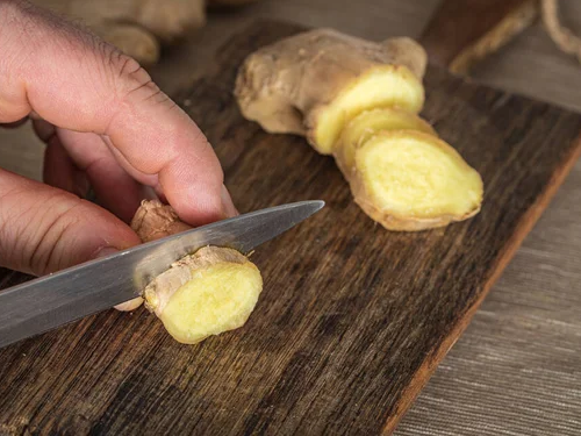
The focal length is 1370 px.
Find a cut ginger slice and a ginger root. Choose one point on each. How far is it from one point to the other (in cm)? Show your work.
Cut ginger slice: at (414, 181), depth ≈ 41.9 cm
Ginger root: at (363, 122), depth ≈ 43.5 cm
Difference in the image plane ≈ 2.4 cm
Depth difference = 43.5 - 41.9 = 1.6 cm
Straight-line distance = √(difference in the image plane² + depth difference²) = √(2.4² + 1.6²) = 2.9 cm
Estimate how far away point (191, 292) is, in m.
0.371
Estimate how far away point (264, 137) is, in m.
0.464
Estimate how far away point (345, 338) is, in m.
0.391
